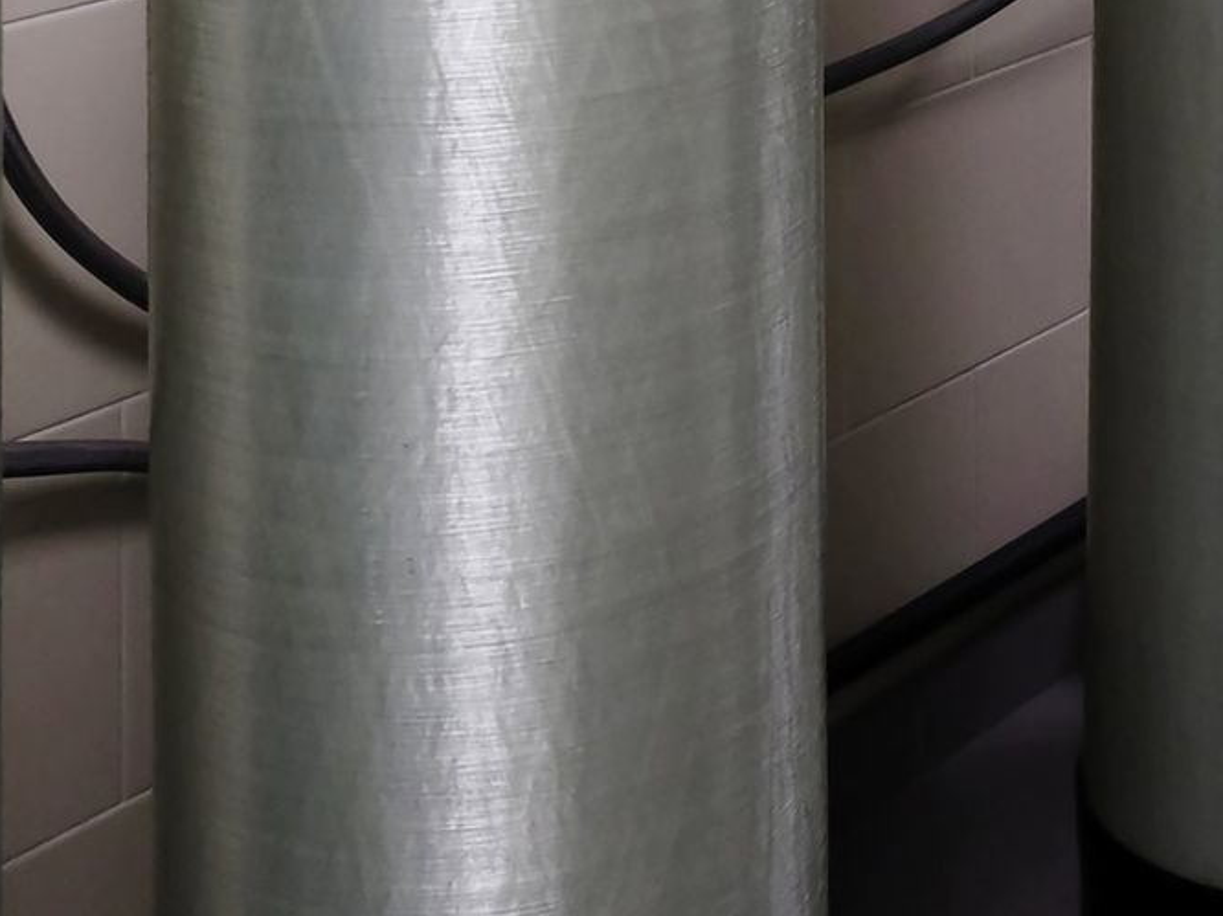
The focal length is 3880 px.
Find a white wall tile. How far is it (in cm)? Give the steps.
Position in the image: (100, 188)
Edge pixels: (61, 421), (89, 6)
Span in pixels = sqrt((89 - 61)**2 + (421 - 6)**2) = 416 px
Actual span ~ 32.2 cm
Distance = focal length * actual span / span in pixels = 3880 * 32.2 / 416 = 300.3 cm
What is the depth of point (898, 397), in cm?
381.5
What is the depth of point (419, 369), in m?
2.411
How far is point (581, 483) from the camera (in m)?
2.434
